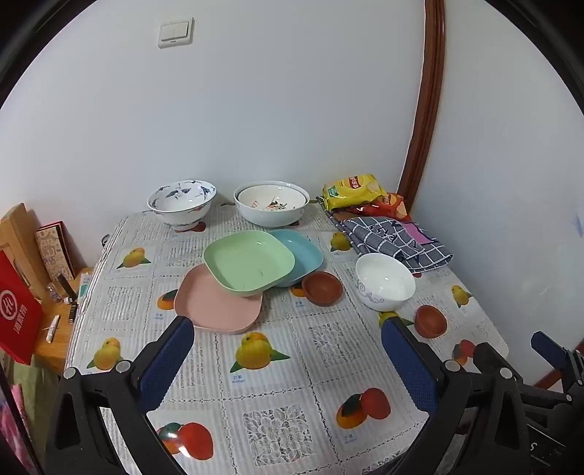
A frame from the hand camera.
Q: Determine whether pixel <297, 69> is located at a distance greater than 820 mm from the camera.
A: No.
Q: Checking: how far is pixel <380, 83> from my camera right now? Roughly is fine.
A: 51 cm.
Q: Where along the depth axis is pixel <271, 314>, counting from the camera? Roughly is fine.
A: 36 cm.
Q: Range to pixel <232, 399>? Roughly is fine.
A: 24 cm.
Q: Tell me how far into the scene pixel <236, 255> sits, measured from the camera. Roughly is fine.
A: 41 cm.
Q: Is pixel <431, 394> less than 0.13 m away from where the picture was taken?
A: Yes.
